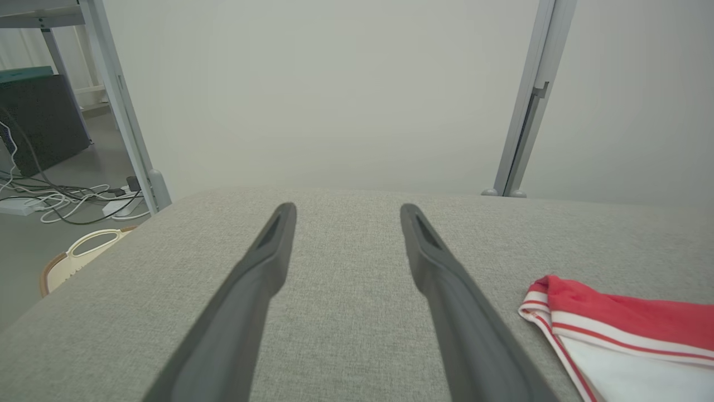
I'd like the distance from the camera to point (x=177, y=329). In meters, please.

Its depth is about 0.213 m.

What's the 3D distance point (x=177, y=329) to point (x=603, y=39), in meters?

Estimated: 0.843 m.

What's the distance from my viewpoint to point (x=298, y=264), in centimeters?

27.7 cm from the camera.

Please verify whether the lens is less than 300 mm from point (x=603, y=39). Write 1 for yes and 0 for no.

0

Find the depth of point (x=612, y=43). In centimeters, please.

Point (x=612, y=43) sits about 53.6 cm away.

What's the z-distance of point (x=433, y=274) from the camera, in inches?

3.0 in, roughly.

